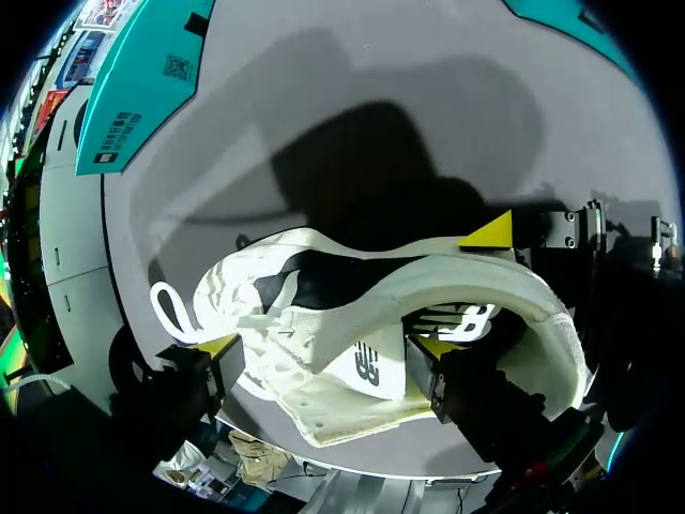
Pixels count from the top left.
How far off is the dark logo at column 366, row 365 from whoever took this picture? 9.2 cm
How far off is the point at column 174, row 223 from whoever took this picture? 26.1 cm
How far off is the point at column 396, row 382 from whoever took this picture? 8.6 cm
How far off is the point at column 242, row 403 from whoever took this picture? 30.8 cm
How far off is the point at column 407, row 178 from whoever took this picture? 15.0 cm
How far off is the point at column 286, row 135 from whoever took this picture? 17.5 cm
